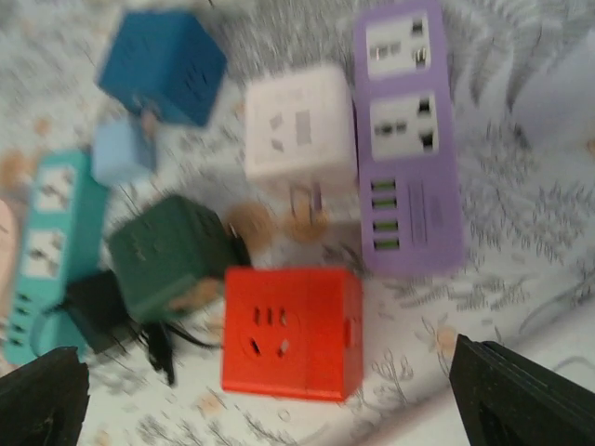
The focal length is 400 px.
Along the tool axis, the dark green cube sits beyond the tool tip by five inches.
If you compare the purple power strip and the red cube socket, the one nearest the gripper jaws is the red cube socket.
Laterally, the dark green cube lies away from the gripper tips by two inches left.
